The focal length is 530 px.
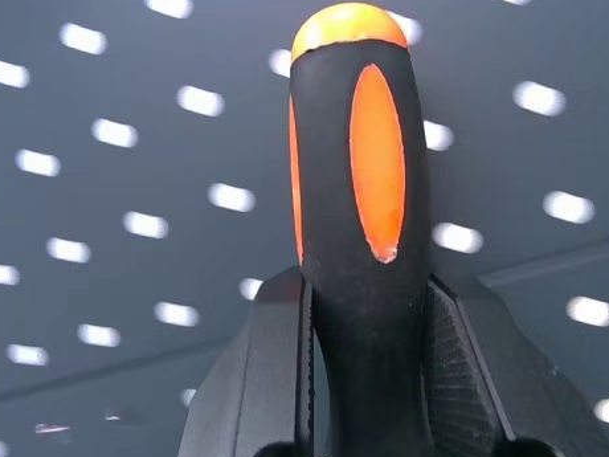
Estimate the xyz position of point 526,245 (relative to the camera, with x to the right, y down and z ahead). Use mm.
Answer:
(54, 4, 126)

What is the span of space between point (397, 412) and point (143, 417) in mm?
92

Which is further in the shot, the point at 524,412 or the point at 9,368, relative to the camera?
the point at 9,368

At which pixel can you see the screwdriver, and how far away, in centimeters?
[360,243], 8.2 centimeters

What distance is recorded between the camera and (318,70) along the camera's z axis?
0.277ft

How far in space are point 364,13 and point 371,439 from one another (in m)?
0.070

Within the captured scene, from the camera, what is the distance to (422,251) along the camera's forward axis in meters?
0.086

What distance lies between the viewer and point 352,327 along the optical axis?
8.3cm

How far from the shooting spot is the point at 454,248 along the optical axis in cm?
12.8

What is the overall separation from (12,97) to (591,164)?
0.473 ft

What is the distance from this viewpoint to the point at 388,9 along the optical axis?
0.124 m

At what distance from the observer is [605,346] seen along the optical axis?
125 millimetres

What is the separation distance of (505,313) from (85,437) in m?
0.130

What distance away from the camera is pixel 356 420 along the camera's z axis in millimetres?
86

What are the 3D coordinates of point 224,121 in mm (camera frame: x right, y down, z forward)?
(-20, -27, 131)

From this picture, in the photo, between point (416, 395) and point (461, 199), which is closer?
point (416, 395)

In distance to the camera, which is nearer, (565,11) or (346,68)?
(346,68)

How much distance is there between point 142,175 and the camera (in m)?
0.136
